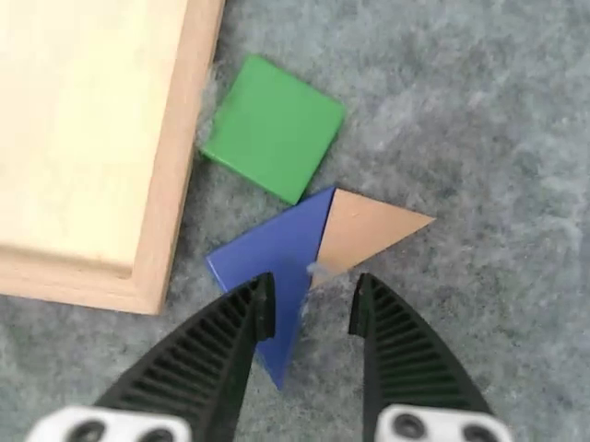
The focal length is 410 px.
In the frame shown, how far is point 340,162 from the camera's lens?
14.2 centimetres

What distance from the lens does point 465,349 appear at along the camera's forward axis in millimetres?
151

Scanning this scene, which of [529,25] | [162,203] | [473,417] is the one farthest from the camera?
[529,25]

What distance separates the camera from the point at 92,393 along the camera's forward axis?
133 mm

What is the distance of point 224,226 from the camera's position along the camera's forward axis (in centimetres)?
13.7

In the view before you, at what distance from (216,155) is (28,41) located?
0.226ft

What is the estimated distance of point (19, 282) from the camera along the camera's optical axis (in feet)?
0.405

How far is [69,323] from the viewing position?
0.428 feet

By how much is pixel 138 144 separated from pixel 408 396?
0.107m

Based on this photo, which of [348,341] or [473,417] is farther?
[348,341]

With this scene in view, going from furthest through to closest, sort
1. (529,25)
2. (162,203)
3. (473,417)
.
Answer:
(529,25) > (162,203) > (473,417)

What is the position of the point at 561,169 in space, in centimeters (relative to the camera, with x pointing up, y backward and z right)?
(1.9, -15.4, 9.5)

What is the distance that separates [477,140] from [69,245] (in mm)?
141

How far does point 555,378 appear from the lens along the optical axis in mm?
154

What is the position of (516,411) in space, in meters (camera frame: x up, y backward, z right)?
(-0.071, -0.155, 0.079)

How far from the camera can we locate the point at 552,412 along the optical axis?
15.5cm

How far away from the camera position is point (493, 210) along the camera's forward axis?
150mm

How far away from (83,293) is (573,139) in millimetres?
176

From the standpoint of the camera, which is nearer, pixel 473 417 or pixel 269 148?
pixel 473 417

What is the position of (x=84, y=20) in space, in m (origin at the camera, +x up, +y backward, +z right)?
(0.064, -0.132, -0.070)

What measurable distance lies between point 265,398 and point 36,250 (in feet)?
0.282

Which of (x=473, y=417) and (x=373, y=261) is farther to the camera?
(x=373, y=261)
